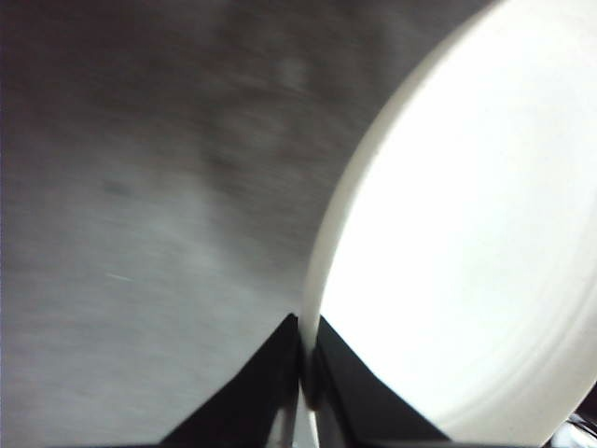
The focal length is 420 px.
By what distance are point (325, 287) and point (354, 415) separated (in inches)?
1.10

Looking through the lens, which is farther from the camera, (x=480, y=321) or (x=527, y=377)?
(x=527, y=377)

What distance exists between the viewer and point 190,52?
158mm

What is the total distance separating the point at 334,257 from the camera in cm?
9.1

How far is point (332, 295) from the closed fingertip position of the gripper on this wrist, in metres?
0.012

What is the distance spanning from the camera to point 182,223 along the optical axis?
0.572 feet

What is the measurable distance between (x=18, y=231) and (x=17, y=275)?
1.6 centimetres

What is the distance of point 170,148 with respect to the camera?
164mm

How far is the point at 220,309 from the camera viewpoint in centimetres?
19.6

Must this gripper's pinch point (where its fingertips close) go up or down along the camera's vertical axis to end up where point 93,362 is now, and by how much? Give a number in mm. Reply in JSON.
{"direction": "down", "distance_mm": 25}

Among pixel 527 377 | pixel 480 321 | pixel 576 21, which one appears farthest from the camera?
pixel 527 377

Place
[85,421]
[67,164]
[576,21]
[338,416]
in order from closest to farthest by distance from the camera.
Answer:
[338,416] < [576,21] < [67,164] < [85,421]

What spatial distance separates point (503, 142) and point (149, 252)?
0.137 meters

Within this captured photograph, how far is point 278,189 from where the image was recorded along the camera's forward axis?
0.197m

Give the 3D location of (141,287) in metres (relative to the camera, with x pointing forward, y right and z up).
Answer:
(0.172, -0.066, -0.026)

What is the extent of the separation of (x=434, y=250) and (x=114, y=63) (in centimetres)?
12.8

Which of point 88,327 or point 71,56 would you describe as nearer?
point 71,56

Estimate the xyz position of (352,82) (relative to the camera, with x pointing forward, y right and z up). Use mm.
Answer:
(204, 22, 68)

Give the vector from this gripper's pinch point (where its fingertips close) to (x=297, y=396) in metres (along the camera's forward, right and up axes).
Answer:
(-0.012, -0.003, -0.015)

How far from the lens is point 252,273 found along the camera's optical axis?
20.1 centimetres

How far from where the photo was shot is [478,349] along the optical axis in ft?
0.663

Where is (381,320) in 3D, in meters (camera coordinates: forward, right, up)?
(0.148, 0.026, -0.034)

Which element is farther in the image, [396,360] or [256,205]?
[256,205]

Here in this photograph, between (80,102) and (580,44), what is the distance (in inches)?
6.41

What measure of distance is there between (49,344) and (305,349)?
110 millimetres

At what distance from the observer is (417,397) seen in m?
0.183

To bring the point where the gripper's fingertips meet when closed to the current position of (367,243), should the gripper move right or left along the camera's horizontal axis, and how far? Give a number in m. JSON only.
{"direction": "right", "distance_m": 0.018}
